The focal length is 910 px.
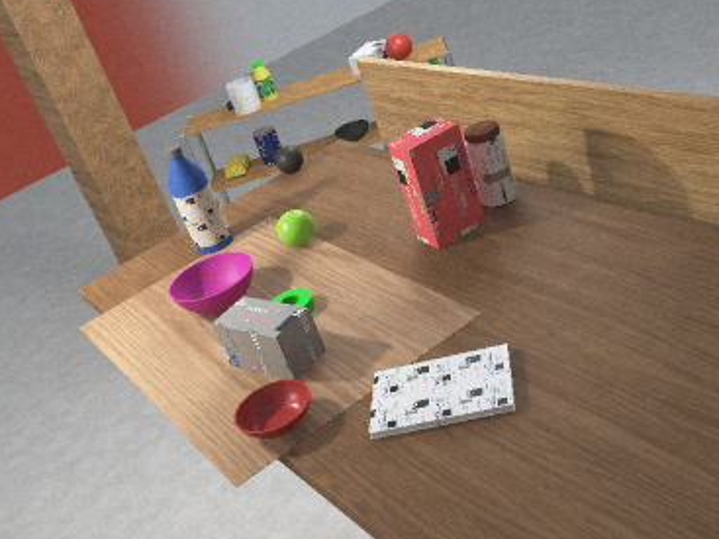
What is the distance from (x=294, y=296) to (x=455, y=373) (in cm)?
36.3

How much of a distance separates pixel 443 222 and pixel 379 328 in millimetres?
223

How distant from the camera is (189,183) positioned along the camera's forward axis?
159.2cm

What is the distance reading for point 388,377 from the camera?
3.764 ft

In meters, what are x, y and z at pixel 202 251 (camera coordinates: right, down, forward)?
(-0.284, -0.032, 1.662)

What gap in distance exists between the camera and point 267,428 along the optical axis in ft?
3.764

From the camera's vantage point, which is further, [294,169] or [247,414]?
[294,169]

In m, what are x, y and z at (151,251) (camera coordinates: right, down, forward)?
(-0.396, -0.033, 1.753)

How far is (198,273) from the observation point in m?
1.521

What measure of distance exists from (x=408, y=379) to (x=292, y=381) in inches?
5.96

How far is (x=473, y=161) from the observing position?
1.433 meters

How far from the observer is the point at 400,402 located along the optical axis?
3.594 feet

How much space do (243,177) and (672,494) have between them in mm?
2229

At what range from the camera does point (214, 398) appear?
1250mm

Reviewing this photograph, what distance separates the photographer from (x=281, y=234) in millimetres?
1545

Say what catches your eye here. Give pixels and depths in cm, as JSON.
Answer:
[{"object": "bottle", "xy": [196, 202], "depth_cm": 160.9}, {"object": "box", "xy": [437, 181], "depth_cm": 136.7}, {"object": "jar", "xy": [490, 163], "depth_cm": 142.0}, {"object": "bowl", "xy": [273, 410], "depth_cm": 117.5}]
